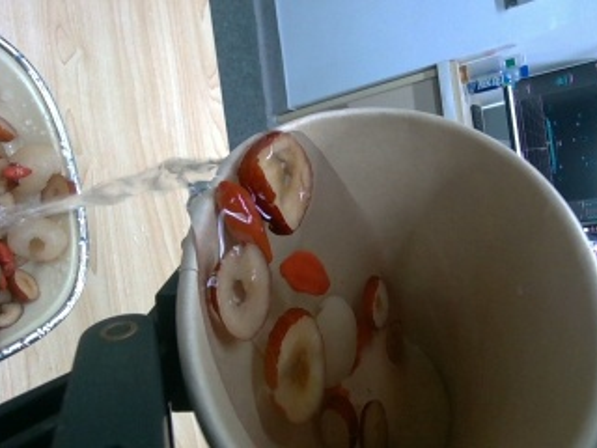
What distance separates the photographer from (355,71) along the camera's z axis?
1.482 meters

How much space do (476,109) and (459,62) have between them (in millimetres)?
267

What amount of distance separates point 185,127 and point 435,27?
46.48 inches

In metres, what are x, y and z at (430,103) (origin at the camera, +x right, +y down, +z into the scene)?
(0.454, -0.414, 1.360)

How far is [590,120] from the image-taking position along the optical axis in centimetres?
143.7

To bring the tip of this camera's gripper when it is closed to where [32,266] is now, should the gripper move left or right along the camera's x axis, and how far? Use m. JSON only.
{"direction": "left", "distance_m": 0.141}

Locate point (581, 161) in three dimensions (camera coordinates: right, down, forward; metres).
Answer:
(1.088, -0.241, 1.464)

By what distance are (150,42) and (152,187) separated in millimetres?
149

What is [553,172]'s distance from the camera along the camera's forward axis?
1.516 meters

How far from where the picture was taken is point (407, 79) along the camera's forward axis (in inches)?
54.89

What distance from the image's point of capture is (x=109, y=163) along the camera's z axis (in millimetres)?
365

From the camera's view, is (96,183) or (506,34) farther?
(506,34)

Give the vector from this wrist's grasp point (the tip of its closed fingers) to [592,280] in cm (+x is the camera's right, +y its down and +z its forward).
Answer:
(3.5, 0.4, -4.2)

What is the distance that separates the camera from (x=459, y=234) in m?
0.107

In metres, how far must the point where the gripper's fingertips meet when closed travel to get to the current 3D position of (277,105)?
1.629

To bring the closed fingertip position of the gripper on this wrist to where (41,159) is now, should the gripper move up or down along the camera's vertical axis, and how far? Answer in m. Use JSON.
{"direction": "up", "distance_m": 0.035}

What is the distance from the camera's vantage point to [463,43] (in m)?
1.268

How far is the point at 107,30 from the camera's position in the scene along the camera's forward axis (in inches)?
14.92

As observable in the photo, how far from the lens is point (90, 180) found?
349 mm

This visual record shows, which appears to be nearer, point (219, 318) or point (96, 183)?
point (219, 318)

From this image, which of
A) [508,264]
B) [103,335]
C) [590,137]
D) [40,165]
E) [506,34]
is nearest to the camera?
[103,335]

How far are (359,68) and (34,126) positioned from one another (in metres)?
1.420

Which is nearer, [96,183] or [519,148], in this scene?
[96,183]

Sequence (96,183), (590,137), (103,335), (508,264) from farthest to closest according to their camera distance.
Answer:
(590,137) → (96,183) → (508,264) → (103,335)

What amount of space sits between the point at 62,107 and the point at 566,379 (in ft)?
1.237

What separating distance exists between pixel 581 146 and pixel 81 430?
1.823 metres

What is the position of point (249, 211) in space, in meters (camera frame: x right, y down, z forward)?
(-0.011, -0.003, 0.091)
